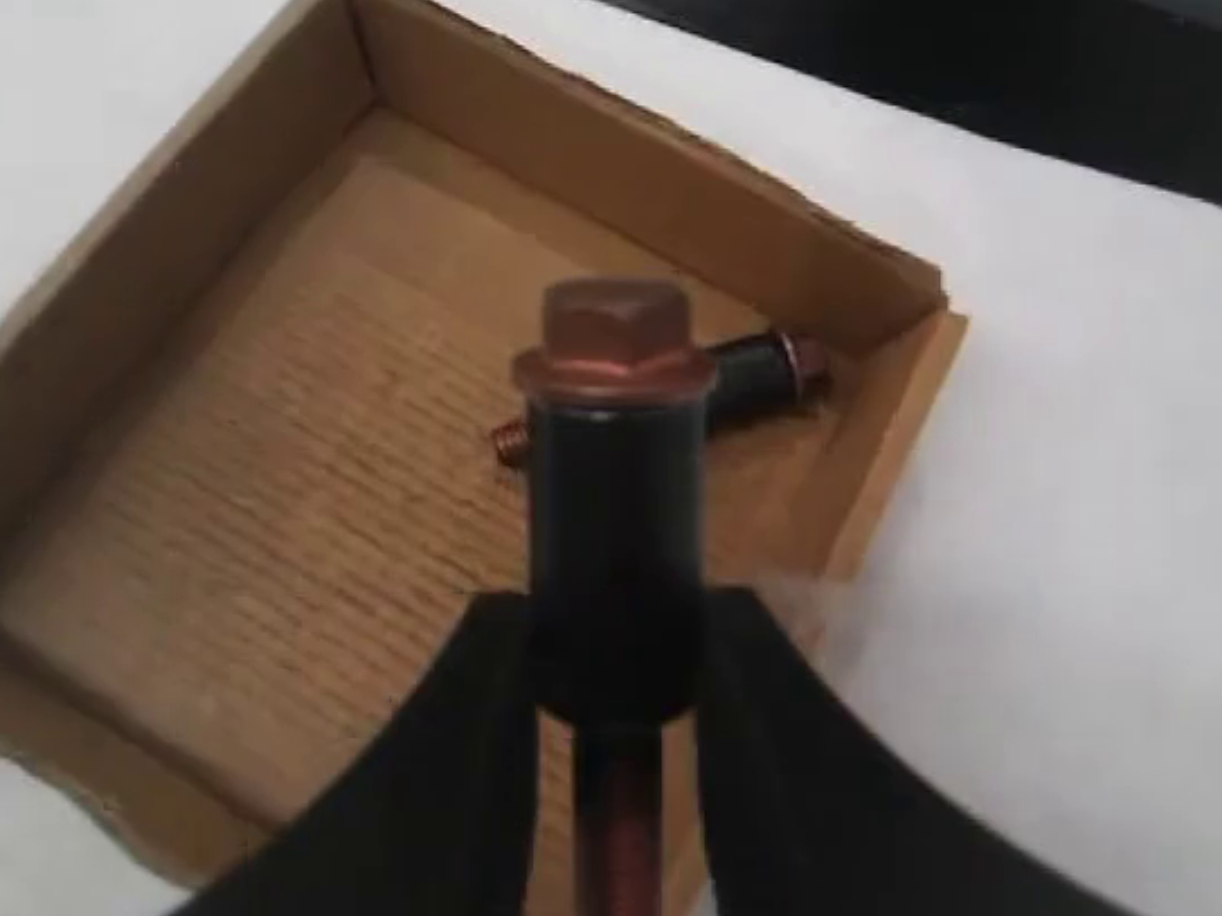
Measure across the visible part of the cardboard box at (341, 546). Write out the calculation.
True span ≈ 16.7 cm
Opposite edges: (104, 820), (695, 140)
Apparent span = sqrt((695 - 104)^2 + (820 - 140)^2) = 901 px
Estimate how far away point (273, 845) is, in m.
0.073
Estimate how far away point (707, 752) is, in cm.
10.9
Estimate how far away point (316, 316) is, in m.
0.252
